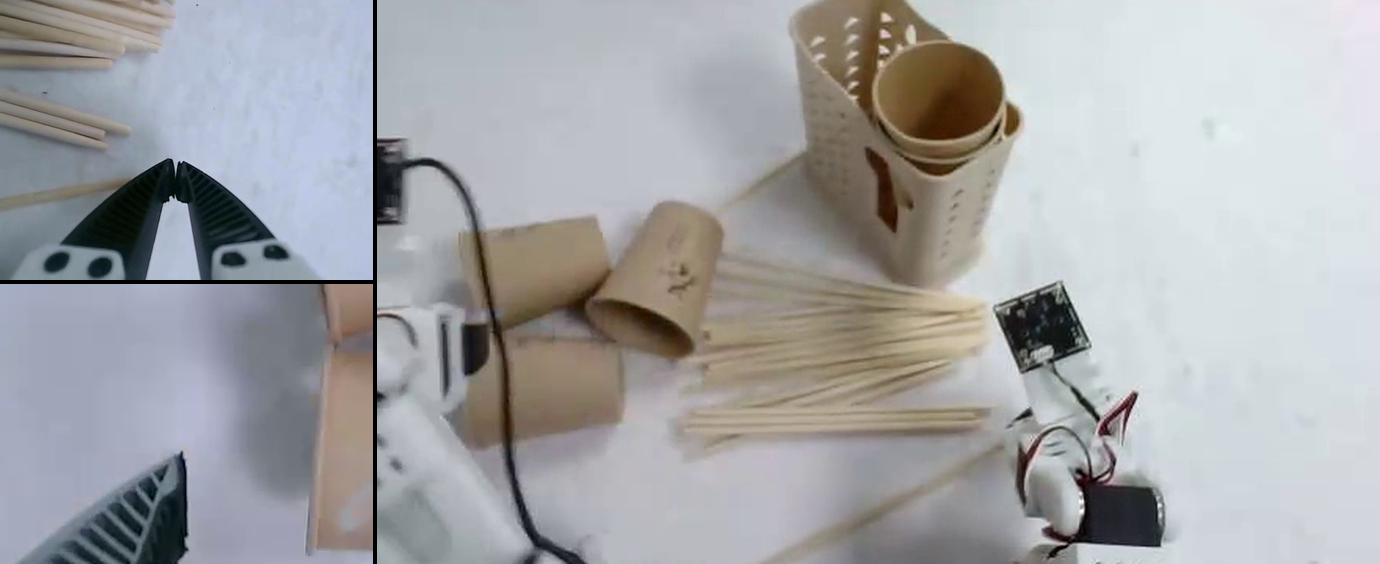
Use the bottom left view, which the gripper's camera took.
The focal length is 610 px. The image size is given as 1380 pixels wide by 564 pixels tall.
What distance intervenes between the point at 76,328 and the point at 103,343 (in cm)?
1.6

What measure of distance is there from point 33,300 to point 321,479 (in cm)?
17.3

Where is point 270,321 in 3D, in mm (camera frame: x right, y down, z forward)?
(34, -42, 245)

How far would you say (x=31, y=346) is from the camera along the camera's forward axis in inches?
11.15

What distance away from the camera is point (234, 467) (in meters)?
0.25

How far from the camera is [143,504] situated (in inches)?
4.57

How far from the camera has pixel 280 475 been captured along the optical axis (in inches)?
9.58

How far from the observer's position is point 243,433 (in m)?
0.25

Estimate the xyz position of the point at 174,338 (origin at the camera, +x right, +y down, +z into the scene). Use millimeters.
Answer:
(-5, -36, 259)

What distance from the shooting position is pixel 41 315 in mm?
282

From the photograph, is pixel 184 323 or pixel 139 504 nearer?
pixel 139 504

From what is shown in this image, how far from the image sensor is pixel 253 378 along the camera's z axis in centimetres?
24.8

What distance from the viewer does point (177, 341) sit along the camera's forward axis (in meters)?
0.26

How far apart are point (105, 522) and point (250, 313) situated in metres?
0.16

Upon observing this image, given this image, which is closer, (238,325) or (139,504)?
(139,504)

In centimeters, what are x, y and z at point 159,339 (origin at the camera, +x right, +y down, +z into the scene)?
(-1.1, -3.6, 26.2)

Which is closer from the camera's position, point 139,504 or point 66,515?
point 139,504

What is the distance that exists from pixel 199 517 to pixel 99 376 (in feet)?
0.25

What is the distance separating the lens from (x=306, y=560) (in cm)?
24.1

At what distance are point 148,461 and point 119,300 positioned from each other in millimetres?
72
